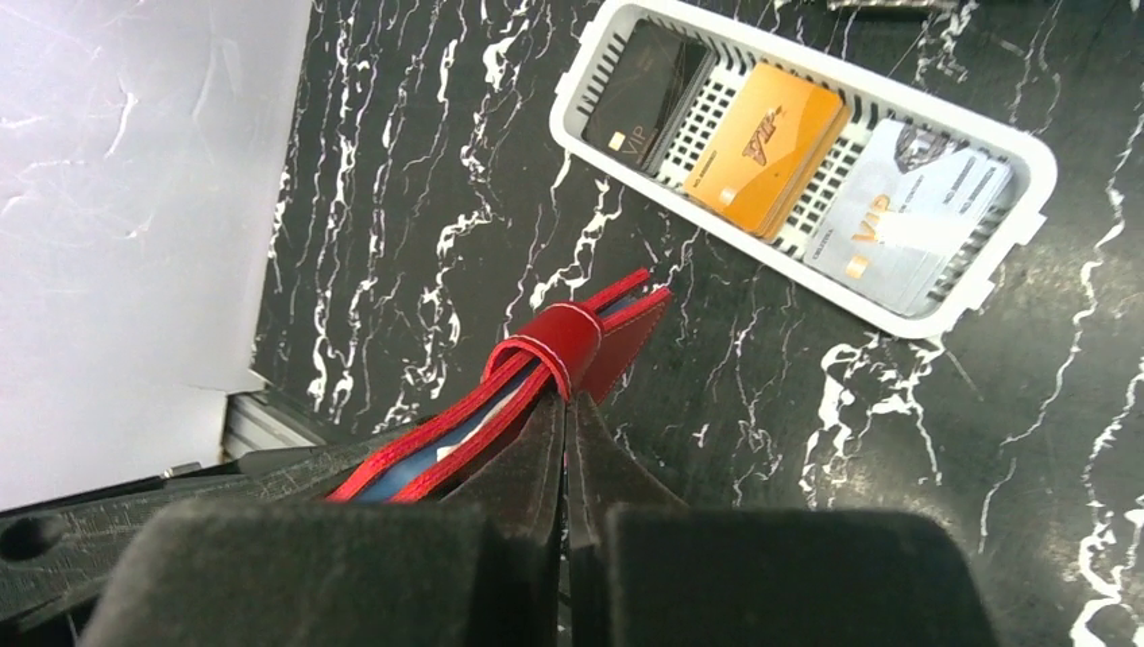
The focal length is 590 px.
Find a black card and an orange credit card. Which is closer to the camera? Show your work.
Black card: pixel (665, 61), depth ≈ 37.4 cm
Orange credit card: pixel (776, 134), depth ≈ 33.7 cm
Compare the depths: 33.7 < 37.4
Closer to the camera: orange credit card
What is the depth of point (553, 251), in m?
0.445
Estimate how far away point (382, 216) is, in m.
0.540
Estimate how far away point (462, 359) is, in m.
0.492
